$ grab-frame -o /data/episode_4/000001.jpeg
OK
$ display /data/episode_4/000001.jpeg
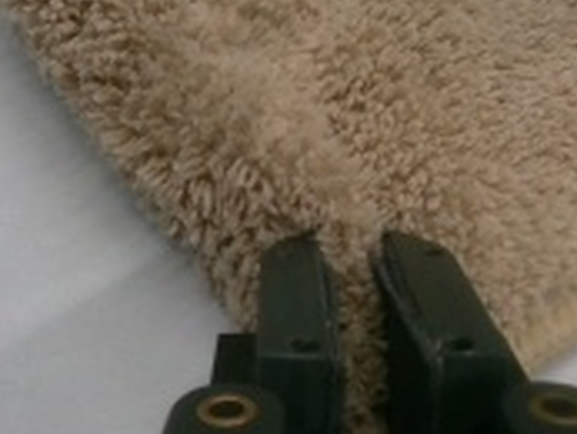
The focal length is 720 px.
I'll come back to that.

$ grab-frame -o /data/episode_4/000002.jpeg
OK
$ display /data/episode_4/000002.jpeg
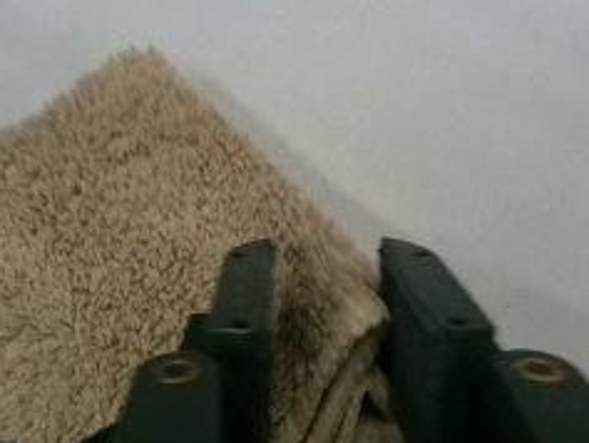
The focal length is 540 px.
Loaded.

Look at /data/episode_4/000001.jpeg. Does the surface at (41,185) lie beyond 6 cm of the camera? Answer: yes
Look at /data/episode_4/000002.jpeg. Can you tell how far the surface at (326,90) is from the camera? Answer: It's about 16.1 cm away.
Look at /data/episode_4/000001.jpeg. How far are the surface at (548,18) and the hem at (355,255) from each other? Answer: ~6.4 cm
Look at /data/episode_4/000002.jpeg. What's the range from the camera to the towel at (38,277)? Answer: The towel at (38,277) sits about 11.2 cm away.
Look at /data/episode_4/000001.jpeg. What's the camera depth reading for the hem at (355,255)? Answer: It's roughly 9.5 cm from the lens.
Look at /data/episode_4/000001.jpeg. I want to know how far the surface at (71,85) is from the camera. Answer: The depth is 10.0 cm.
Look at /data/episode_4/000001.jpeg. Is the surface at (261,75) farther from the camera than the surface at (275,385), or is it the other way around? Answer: The surface at (261,75), by depth.
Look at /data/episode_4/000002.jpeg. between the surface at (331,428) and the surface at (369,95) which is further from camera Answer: The surface at (369,95), by depth.
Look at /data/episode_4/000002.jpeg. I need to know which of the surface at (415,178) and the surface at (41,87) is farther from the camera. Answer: Looks like the surface at (41,87).
